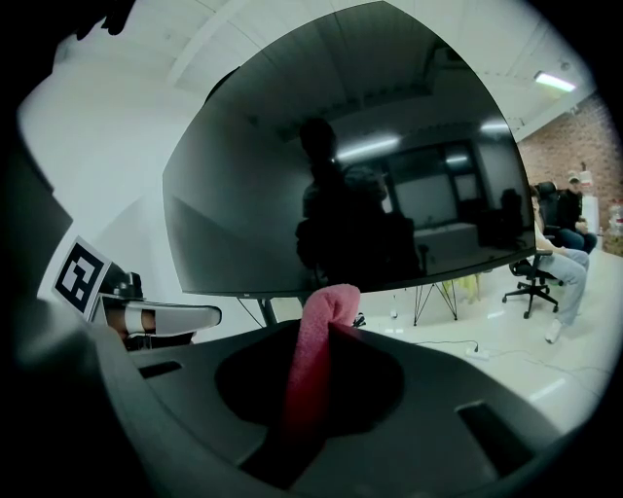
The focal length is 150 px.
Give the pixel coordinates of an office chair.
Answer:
[534,276]

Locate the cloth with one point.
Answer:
(326, 303)

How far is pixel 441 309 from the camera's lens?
1223mm

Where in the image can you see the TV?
[370,164]

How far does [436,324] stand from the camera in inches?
42.98
